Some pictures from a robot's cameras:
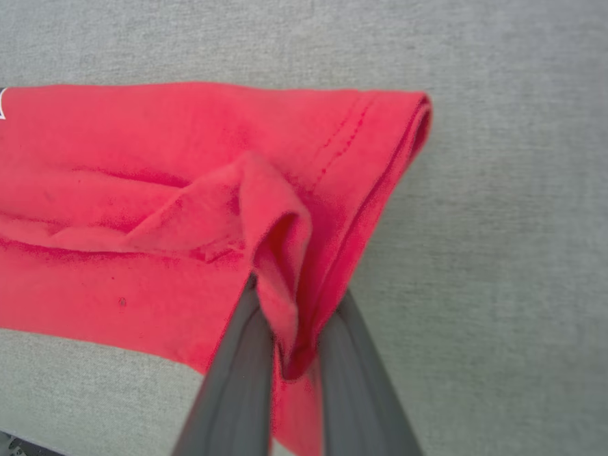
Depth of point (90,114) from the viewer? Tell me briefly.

The depth is 0.168m.

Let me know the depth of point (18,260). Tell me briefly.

The camera is 0.185m from point (18,260).

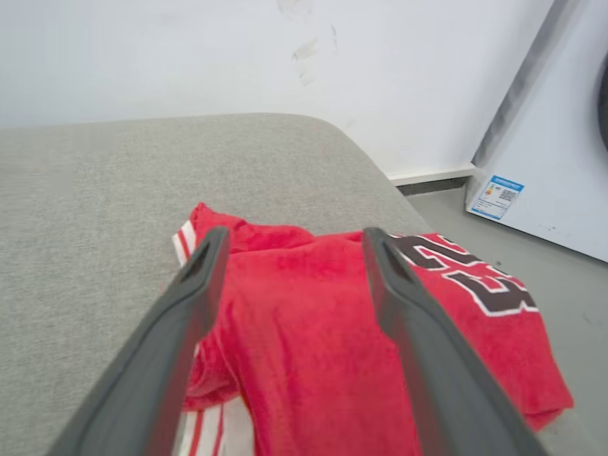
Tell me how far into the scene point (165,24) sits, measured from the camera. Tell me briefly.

Depth: 0.456m.

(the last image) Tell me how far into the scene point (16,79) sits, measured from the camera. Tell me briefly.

0.436m from the camera.

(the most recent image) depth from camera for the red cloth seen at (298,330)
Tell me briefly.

Close to 0.158m.

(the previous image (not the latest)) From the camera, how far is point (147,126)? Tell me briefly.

Maybe 0.157m.

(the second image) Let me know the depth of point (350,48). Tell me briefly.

Point (350,48) sits about 0.576m away.

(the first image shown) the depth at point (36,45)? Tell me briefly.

That's 0.198m.

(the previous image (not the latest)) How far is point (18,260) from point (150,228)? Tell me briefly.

Approximately 0.104m.

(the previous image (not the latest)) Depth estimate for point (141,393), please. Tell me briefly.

It's roughly 0.175m from the lens.

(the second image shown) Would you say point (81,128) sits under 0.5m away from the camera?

Yes.

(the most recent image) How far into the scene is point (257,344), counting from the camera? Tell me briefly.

Somewhere near 0.149m.

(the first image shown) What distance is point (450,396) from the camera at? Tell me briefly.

I'd estimate 0.141m.

